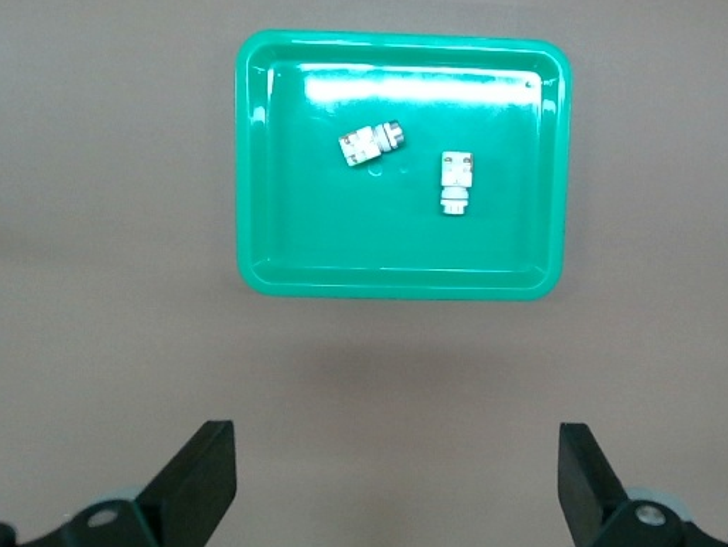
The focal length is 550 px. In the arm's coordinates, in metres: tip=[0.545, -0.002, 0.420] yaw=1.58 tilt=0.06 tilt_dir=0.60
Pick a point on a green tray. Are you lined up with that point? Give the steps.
Green tray: pixel (326, 227)
Going straight down, the gripper lands at: (410, 230)
Offset right in the picture ≈ -0.089 m
Offset up in the picture ≈ 0.006 m
Picture right, in the arm's axes = (cos(yaw), sin(yaw)) = (cos(1.58), sin(1.58)) = (-0.009, 1.000)
Picture up, in the arm's axes = (-sin(yaw), cos(yaw)) = (-1.000, -0.009)
Move = offset right × picture right + offset up × picture up = -0.089 × (-0.009, 1.000) + 0.006 × (-1.000, -0.009) = (-0.005, -0.089) m
New position = tip + move = (0.545, -0.002) + (-0.005, -0.089) = (0.540, -0.091) m
Distance to move = √((-0.005)² + (-0.089)²) = 0.089 m
Lined up (within 0.02 m)? 0.089 ≥ 0.02, so no
